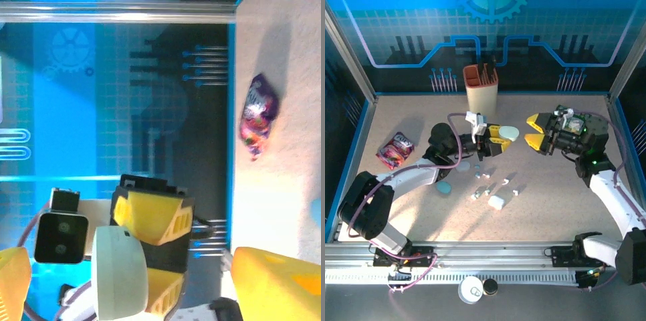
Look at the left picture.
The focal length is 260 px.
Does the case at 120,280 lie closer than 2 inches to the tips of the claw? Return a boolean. True
